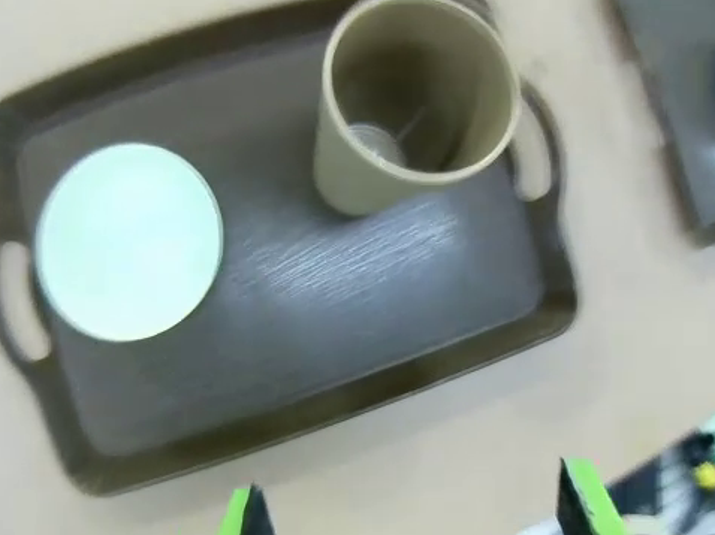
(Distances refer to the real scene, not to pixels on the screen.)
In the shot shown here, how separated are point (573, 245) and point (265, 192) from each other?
0.828 ft

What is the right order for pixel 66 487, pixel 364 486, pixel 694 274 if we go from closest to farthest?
pixel 66 487, pixel 364 486, pixel 694 274

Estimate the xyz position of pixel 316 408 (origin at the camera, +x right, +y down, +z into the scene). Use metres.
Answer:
(-0.028, 0.095, 0.355)

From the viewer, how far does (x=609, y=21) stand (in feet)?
1.473

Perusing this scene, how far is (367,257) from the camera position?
0.381 metres

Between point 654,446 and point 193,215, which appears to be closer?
point 193,215

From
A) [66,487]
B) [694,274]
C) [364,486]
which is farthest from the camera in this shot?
[694,274]

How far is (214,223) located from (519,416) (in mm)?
279

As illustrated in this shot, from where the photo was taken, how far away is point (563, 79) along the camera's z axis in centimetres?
43.7

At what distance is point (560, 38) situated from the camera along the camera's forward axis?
1.450ft

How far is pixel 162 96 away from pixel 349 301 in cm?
19.6

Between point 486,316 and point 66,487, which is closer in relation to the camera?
point 66,487

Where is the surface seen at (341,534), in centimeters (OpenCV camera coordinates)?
(-1.4, 19.7, 36.9)

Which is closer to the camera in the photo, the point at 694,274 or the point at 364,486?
the point at 364,486

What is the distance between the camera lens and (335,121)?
0.206m

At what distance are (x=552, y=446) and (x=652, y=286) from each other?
0.176 m

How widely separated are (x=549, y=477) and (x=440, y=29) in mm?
366

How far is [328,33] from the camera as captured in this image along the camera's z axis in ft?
1.262

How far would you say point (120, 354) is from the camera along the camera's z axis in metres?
0.334

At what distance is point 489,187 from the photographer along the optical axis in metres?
0.408

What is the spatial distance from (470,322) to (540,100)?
19.9 cm

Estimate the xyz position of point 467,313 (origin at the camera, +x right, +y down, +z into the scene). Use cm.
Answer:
(8.2, 3.4, 39.6)

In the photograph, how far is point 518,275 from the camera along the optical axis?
1.339 feet
